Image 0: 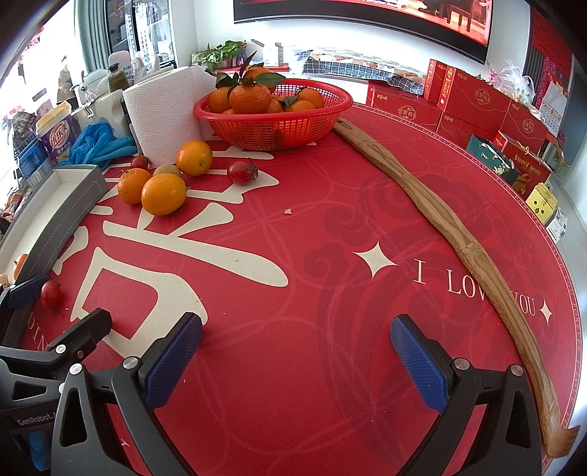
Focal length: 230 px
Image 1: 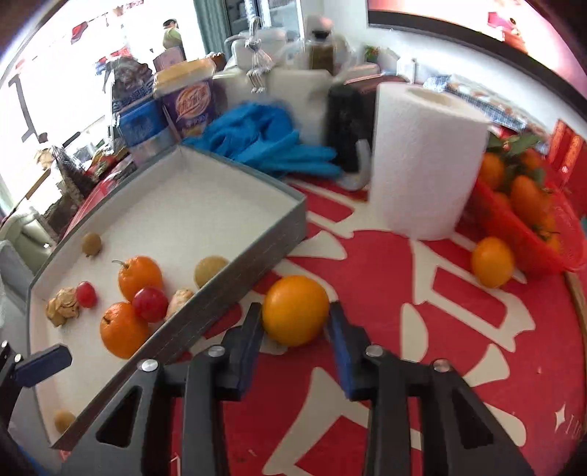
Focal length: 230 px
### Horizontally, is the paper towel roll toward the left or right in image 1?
Right

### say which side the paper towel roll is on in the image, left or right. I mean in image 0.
Left

